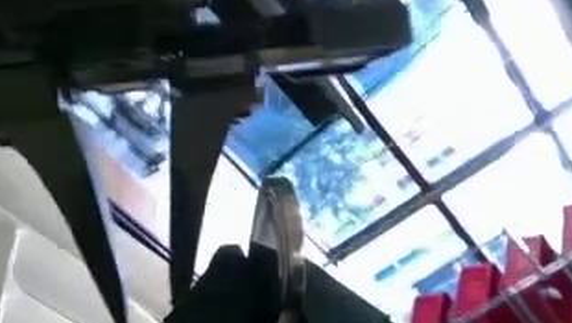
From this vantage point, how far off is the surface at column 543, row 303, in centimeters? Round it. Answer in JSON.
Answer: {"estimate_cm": 345}
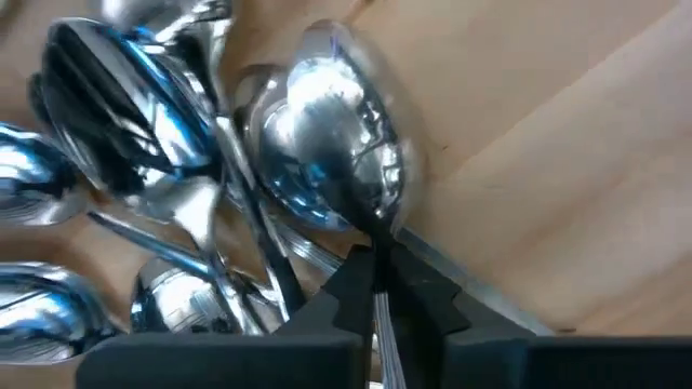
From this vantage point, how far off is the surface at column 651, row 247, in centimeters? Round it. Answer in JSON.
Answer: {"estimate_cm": 10}
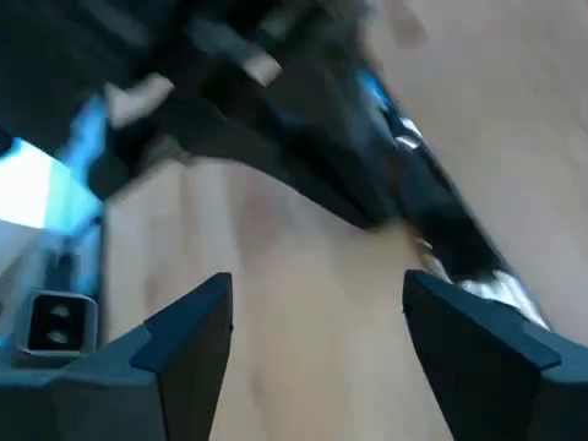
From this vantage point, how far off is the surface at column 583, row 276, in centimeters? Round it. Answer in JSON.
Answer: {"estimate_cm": 11}
